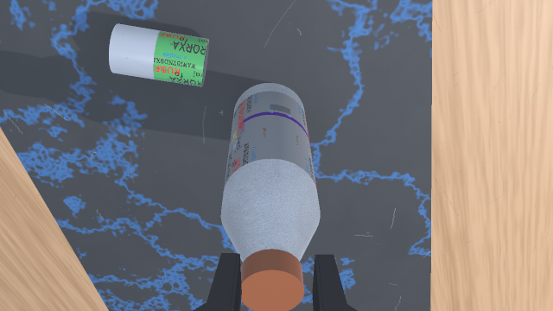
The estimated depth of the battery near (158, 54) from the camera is 29.3 centimeters.
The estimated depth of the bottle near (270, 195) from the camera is 23.1 centimeters.
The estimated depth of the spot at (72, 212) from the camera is 40.4 centimeters.
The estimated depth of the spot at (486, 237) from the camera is 43.0 centimeters.
